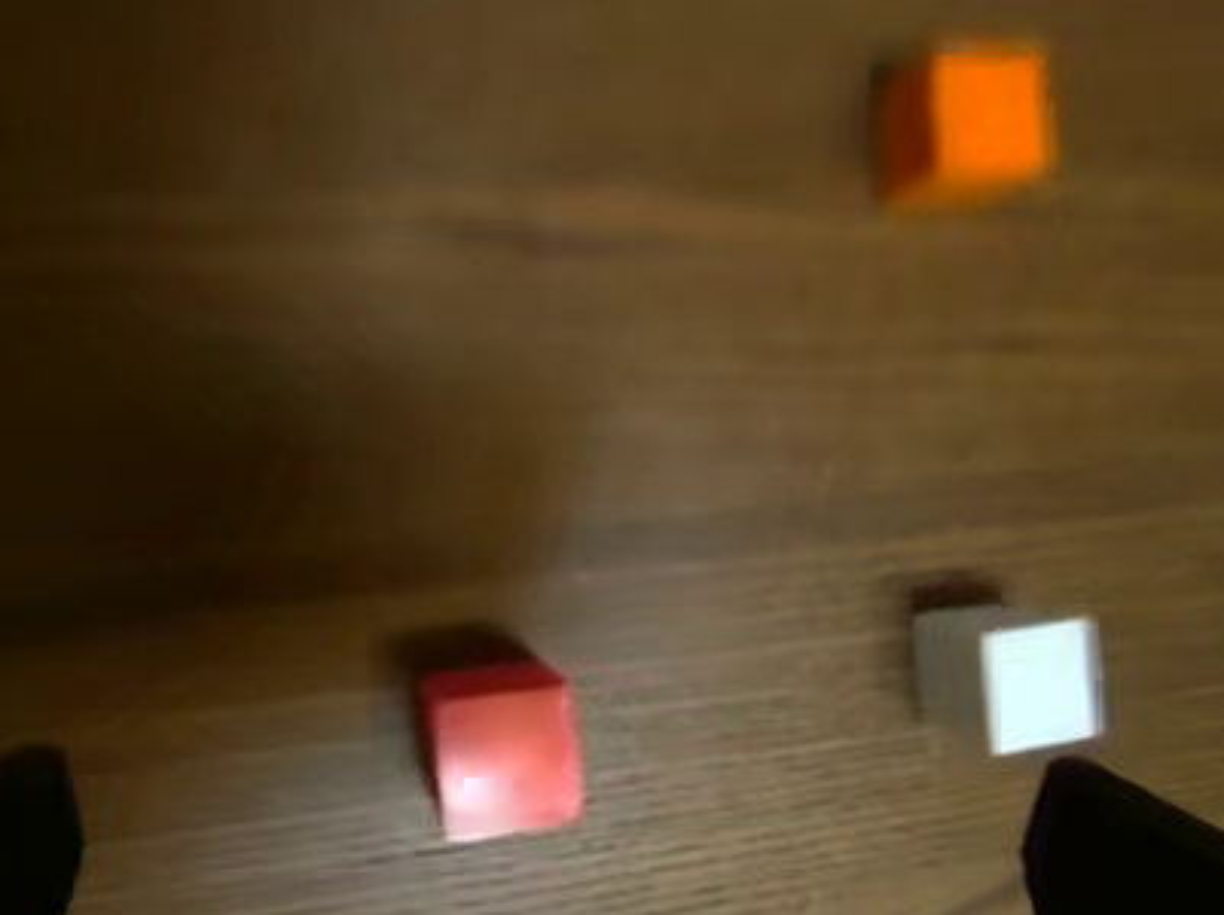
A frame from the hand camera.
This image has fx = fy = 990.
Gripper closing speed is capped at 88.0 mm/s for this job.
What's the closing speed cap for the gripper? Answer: 88.0 mm/s
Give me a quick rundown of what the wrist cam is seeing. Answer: Three cubes sit apart on a brown wood-grain surface: an orange one at upper right, a reddish-pink one at lower center-left, and a white one at lower right. Dark gripper fingertips poke in at the bottom left and bottom right corners. A broad shadow covers much of the left side.
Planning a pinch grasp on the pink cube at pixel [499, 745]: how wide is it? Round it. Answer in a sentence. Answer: It measures about 3 centimetres.
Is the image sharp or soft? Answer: Soft and blurry, especially toward the top.
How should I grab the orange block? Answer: From above, gripping two opposite sides.
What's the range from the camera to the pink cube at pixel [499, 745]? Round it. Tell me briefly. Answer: Roughly 18 centimetres from the viewpoint.
